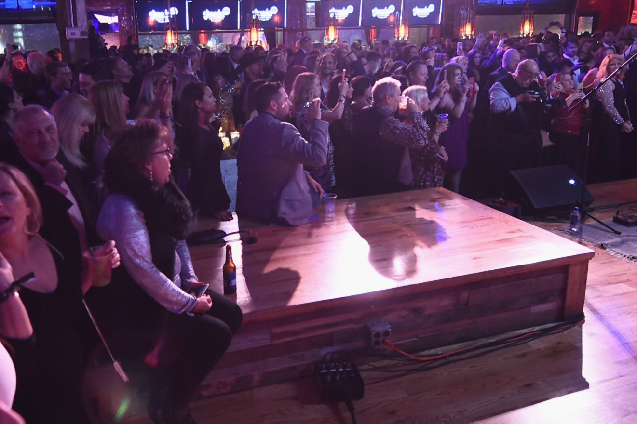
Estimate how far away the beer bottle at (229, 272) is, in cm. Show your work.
Edge pixels: (228, 244), (230, 294)
True size ≈ 24.5 cm
Apparent size = √((230 - 228)² + (294 - 244)²) = 50 px
Focal length ≈ 560 px
Depth = focal length · true size / apparent size = 560 · 24.5 / 50 = 274.4 cm
